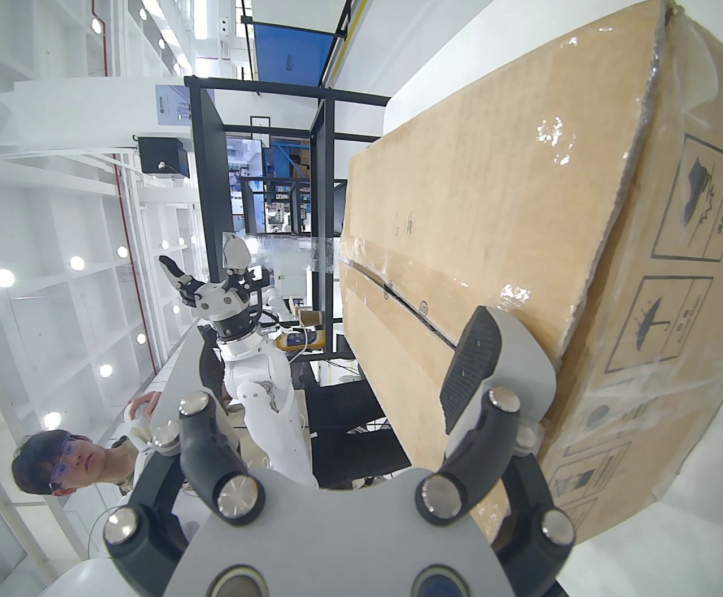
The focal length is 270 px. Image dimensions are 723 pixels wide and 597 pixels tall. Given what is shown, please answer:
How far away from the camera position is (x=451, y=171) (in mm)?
132

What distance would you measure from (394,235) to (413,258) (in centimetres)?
4.5

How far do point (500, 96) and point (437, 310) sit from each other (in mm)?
98

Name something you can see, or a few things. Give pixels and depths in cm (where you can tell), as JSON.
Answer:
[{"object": "box", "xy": [479, 198], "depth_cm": 11.5}, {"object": "tape", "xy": [281, 252]}]

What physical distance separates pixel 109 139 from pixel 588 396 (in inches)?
164.78

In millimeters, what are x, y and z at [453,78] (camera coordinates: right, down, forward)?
(144, -321, 378)

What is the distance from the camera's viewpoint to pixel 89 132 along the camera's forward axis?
8.727 feet

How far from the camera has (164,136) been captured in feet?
9.561

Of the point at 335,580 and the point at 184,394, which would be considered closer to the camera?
the point at 335,580

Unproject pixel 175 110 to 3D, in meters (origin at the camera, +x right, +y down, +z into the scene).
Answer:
(-1.964, -2.058, 2.840)

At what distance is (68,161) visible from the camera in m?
2.960

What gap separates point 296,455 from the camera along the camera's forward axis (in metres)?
0.485

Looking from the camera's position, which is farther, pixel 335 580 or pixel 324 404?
pixel 324 404

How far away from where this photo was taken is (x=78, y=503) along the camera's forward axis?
2282 millimetres

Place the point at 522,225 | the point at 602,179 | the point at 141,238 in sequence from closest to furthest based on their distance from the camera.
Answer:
the point at 602,179 → the point at 522,225 → the point at 141,238

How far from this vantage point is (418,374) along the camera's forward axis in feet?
0.560

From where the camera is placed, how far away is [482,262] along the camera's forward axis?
0.114 metres
